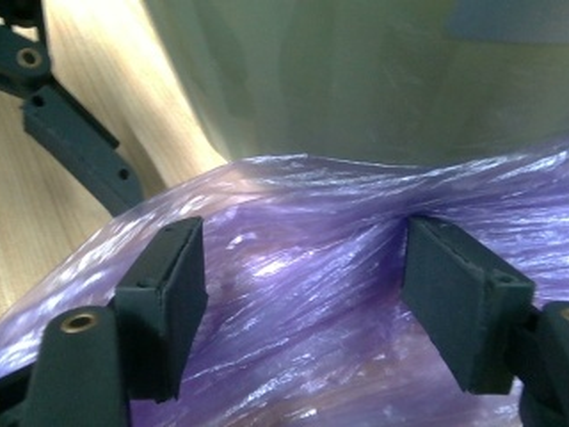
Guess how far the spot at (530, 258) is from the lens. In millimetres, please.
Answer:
Approximately 99 millimetres.
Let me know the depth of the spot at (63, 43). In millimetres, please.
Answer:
Approximately 171 millimetres.
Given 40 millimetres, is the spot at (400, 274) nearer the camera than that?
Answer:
No.
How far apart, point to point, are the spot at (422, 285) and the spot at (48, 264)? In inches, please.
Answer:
Approximately 4.2 inches.
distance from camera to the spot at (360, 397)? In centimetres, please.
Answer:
Approximately 8.5 centimetres.
